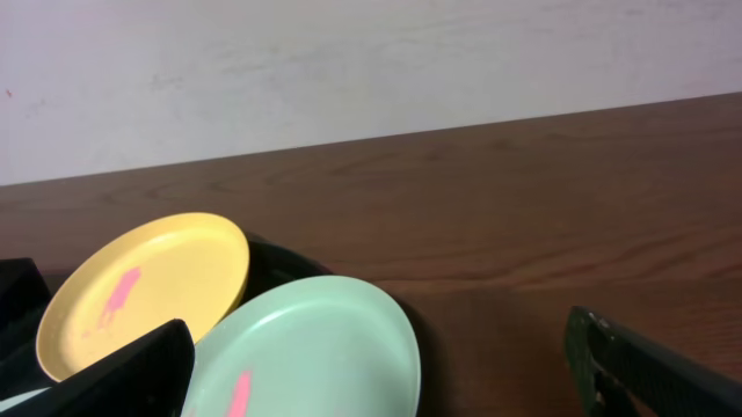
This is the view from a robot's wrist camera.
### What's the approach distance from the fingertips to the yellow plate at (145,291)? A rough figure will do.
0.23 metres

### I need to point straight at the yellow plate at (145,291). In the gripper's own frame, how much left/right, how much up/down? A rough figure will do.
0.22 metres left / 0.16 metres down

